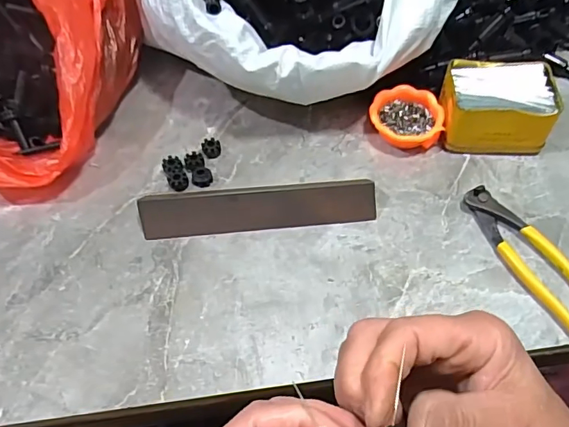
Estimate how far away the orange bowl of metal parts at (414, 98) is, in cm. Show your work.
Edge pixels: (368, 116), (444, 116)
Actual size ≈ 8.1 cm
Size in pixels = 444 − 368 = 76 px
Focal length ≈ 490 px
Distance = focal length × actual size ÷ size in pixels = 490 × 8.1 ÷ 76 = 52.2 cm
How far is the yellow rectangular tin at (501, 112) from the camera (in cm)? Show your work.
Edge pixels: (439, 101), (562, 101)
Actual size ≈ 13.2 cm
Size in pixels = 562 − 439 = 123 px
Distance = focal length × actual size ÷ size in pixels = 490 × 13.2 ÷ 123 = 52.6 cm
